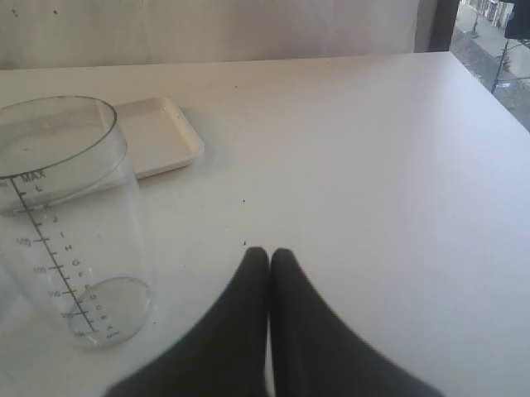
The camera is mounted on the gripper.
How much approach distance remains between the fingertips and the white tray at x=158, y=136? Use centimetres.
approx. 40.6 centimetres
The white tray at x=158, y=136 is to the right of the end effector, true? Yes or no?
no
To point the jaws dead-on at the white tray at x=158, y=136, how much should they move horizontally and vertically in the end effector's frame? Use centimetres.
left: 13.1 centimetres, then down: 5.6 centimetres
